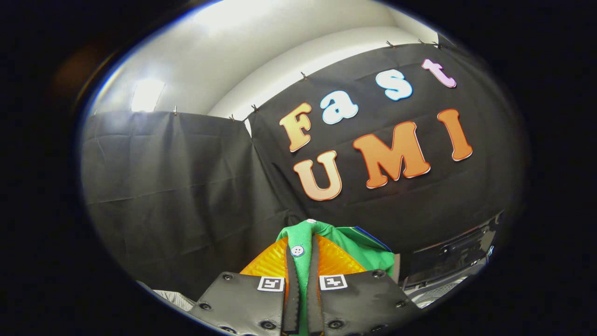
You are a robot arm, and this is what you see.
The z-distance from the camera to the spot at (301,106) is 100 cm.
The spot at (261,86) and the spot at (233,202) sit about 138 cm from each other.
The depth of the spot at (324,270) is 8 cm.
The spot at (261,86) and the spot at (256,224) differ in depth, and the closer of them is the spot at (256,224).
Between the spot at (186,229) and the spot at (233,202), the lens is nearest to the spot at (186,229).
